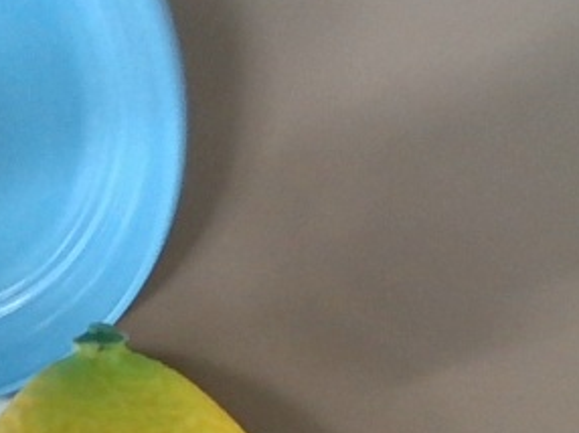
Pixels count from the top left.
Input: Is the camera closer to the spot at pixel (416, 132) than to the spot at pixel (359, 425)?
Output: yes
Input: I need the actual distance from the spot at pixel (416, 132) to the spot at pixel (359, 425), not the on-screen one.
Output: 10.7 centimeters
Input: Which is the closer of the two, the spot at pixel (529, 92) or the spot at pixel (517, 338)?
Output: the spot at pixel (529, 92)
